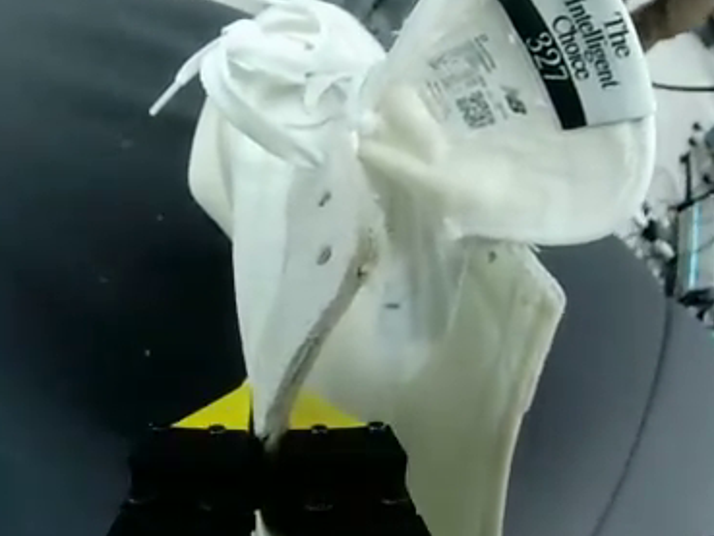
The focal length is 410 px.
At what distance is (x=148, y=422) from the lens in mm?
224

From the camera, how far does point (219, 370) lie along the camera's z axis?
242mm

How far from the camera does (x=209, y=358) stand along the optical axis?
9.51 inches

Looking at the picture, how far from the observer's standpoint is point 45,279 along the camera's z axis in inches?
8.49

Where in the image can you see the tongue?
[535,86]

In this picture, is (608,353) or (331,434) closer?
(331,434)

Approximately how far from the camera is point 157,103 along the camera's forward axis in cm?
25.0

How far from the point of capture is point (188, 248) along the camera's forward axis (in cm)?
24.7

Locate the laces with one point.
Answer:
(283, 68)

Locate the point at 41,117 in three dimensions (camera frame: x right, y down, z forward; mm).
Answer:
(-236, -113, 227)

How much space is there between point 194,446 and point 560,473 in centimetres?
35.0

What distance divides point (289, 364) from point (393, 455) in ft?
0.12

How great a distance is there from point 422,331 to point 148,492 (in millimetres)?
115

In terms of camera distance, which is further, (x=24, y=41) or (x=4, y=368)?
(x=24, y=41)

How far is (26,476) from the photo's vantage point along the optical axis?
0.19 m

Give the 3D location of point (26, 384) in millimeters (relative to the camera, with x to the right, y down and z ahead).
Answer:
(-216, 87, 201)

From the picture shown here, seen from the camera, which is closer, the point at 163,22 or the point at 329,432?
the point at 329,432

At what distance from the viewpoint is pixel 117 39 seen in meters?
0.25

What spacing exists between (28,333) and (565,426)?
1.408 ft
